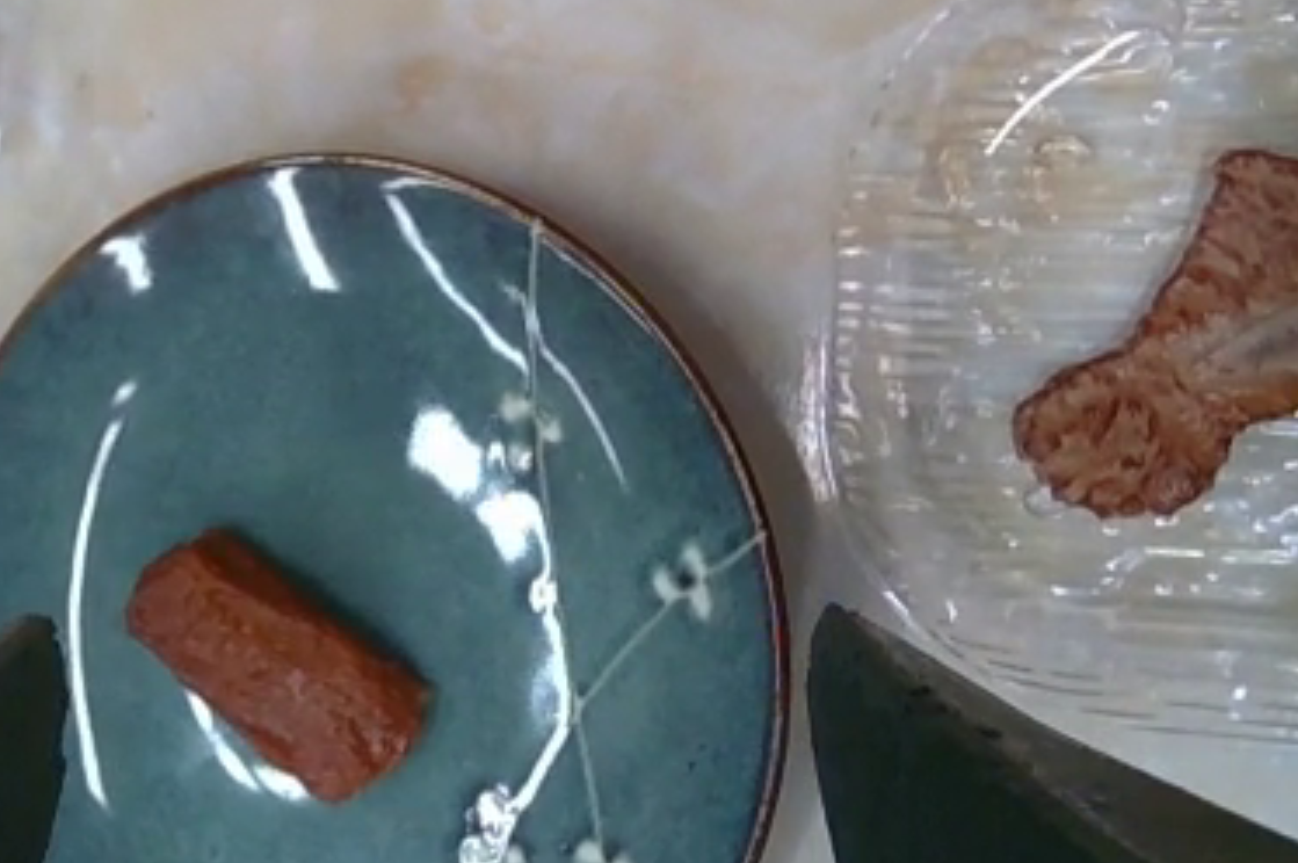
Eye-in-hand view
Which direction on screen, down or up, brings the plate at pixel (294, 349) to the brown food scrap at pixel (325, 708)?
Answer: Down
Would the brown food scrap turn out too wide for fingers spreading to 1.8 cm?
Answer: Yes
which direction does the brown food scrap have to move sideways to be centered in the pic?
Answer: Right
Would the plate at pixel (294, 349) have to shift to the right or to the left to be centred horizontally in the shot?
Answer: Right
